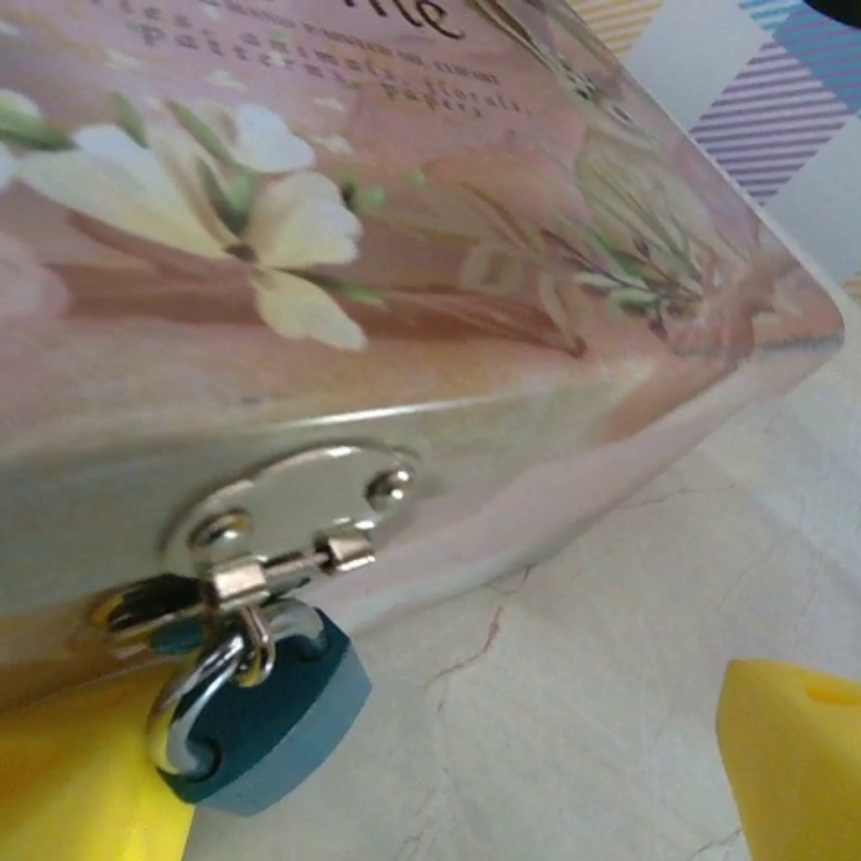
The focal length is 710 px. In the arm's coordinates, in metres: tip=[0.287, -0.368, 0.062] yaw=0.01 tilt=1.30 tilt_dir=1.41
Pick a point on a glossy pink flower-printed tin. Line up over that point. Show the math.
Glossy pink flower-printed tin: at (345, 269)
Spot straight below the gripper: (336, 792)
Gap right in the picture ~ -0.038 m
Gap up in the picture ~ 0.017 m
Picture right, in the arm's axes = (cos(yaw), sin(yaw)) = (cos(0.01), sin(0.01)) = (1.000, 0.010)
Picture up, in the arm's axes = (-sin(yaw), cos(yaw)) = (-0.010, 1.000)
Move = gap right * picture right + gap up * picture up = -0.038 * (1.000, 0.010) + 0.017 * (-0.010, 1.000) = (-0.038, 0.017) m
Goal = tip + move = (0.287, -0.368) + (-0.038, 0.017) = (0.249, -0.351) m
Length of the move = sqrt((-0.038)**2 + 0.017**2) = 0.042 m
Lined up already (within 0.02 m)? 0.042 >= 0.02, so no
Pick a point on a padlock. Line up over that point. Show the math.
Padlock: at (268, 716)
Spot straight below the gripper: (336, 792)
Gap right in the picture ~ -0.026 m
Gap up in the picture ~ -0.008 m, ignoring height (the point only appears above the landing spot because of the viewpoint)
Picture right, in the arm's axes = (cos(yaw), sin(yaw)) = (cos(0.01), sin(0.01)) = (1.000, 0.010)
Picture up, in the arm's axes = (-sin(yaw), cos(yaw)) = (-0.010, 1.000)
Move = gap right * picture right + gap up * picture up = -0.026 * (1.000, 0.010) + (-0.008) * (-0.010, 1.000) = (-0.026, -0.008) m
Goal = tip + move = (0.287, -0.368) + (-0.026, -0.008) = (0.261, -0.376) m
Length of the move = sqrt((-0.026)**2 + (-0.008)**2) = 0.027 m
Lined up already (within 0.02 m)? 0.027 >= 0.02, so no
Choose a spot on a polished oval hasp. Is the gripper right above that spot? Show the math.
Polished oval hasp: at (298, 512)
Spot straight below the gripper: (336, 792)
Gap right in the picture ~ -0.034 m
Gap up in the picture ~ -0.001 m
Picture right, in the arm's axes = (cos(yaw), sin(yaw)) = (cos(0.01), sin(0.01)) = (1.000, 0.010)
Picture up, in the arm's axes = (-sin(yaw), cos(yaw)) = (-0.010, 1.000)
Move = gap right * picture right + gap up * picture up = -0.034 * (1.000, 0.010) + (-0.001) * (-0.010, 1.000) = (-0.034, -0.001) m
Goal = tip + move = (0.287, -0.368) + (-0.034, -0.001) = (0.253, -0.369) m
Length of the move = sqrt((-0.034)**2 + (-0.001)**2) = 0.034 m
Lined up (within 0.02 m)? 0.034 >= 0.02, so no
